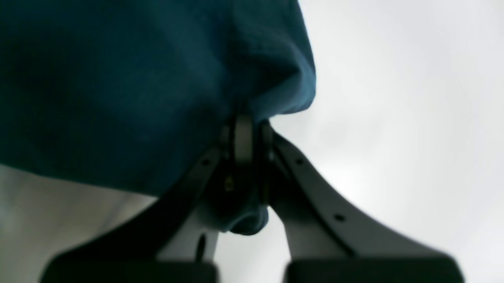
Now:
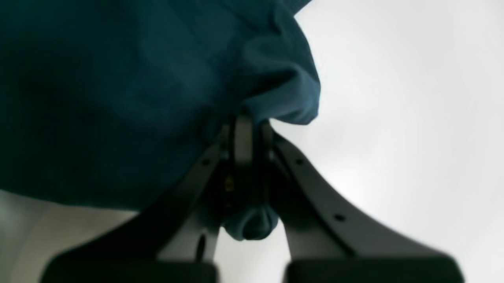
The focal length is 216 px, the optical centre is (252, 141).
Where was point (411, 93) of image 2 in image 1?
[420, 63]
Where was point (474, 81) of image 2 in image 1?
[486, 52]
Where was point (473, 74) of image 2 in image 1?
[486, 45]
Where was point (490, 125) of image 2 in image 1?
[500, 100]
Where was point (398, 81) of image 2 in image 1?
[408, 50]
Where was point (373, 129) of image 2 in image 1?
[379, 100]
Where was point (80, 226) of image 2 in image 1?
[67, 196]
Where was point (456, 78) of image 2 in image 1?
[468, 49]
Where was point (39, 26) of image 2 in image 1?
out of view
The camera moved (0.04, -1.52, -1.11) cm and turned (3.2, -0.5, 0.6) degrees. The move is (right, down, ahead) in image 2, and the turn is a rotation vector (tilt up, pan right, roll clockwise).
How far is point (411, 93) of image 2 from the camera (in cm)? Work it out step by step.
In image 1: (420, 63)
Lens distortion: small
Corrected for the turn = (420, 63) rotated by (-3.2, 0.5, -0.6) degrees = (419, 74)
Parallax in y = 74 - 93 = -19 px
Pixels from centre = 74 - 141 = -67 px
Depth = (focal length * move down - pixels from centre * move ahead) / parallax = (216 * (-1.52) - (-67) * (-1.11)) / (-19) = (-328.32 - 74.37) / (-19) = -402.69 / (-19) = 21.2 cm
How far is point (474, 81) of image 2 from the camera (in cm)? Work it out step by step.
In image 1: (486, 52)
Lens distortion: too large to triangulate
Estimated depth ~ 22.3 cm
